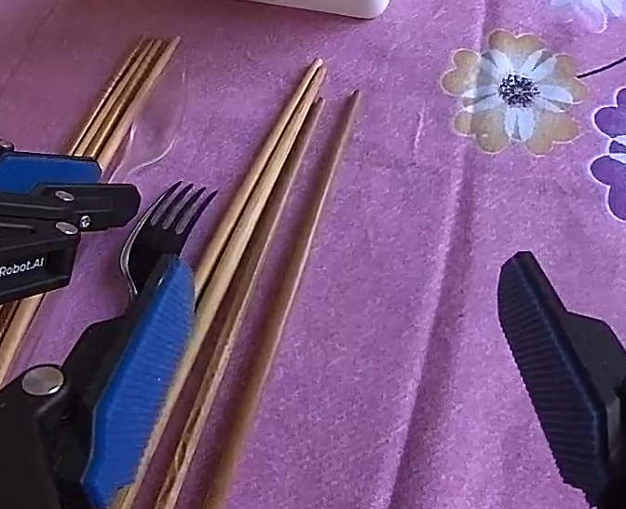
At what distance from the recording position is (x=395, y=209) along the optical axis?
0.725 feet

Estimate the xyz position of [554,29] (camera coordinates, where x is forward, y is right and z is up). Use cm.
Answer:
(23.2, 11.2, 9.9)

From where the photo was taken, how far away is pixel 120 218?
0.231 meters

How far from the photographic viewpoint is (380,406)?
19.7 centimetres

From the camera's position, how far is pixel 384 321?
0.679 ft

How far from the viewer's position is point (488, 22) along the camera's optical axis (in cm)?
24.0

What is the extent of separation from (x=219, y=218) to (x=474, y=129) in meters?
0.111

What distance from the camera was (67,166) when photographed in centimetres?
22.6

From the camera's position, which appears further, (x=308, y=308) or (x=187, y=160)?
(x=187, y=160)

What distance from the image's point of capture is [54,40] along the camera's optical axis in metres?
0.303

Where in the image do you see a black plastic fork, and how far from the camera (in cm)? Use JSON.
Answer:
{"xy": [166, 230], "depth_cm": 23.2}

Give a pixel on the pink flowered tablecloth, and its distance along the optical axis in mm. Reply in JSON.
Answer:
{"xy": [622, 258], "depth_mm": 192}

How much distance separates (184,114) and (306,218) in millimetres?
84

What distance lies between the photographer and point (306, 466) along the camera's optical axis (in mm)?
195

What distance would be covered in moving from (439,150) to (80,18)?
0.231m

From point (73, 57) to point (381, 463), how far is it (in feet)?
0.863

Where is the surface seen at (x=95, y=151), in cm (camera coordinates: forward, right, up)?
(26.1, -10.6, 4.6)

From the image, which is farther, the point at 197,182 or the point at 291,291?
the point at 197,182

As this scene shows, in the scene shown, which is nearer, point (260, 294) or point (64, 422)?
point (64, 422)
